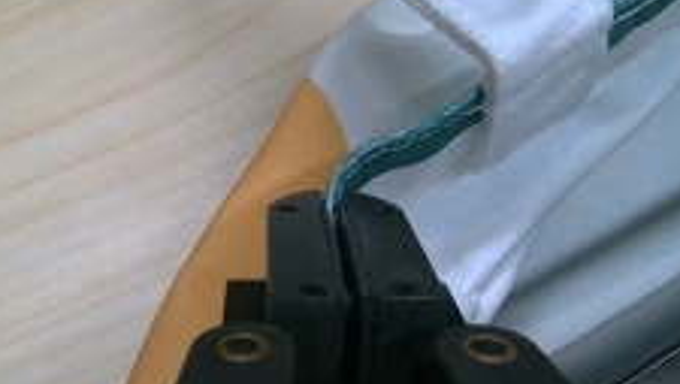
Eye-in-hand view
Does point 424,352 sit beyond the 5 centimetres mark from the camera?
Yes
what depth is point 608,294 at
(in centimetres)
Approximately 15.9 centimetres
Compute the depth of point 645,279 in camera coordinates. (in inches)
Approximately 6.3 inches
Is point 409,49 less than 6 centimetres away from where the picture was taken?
No
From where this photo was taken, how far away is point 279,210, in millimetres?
Approximately 115 millimetres
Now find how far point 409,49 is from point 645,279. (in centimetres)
Approximately 8.0 centimetres
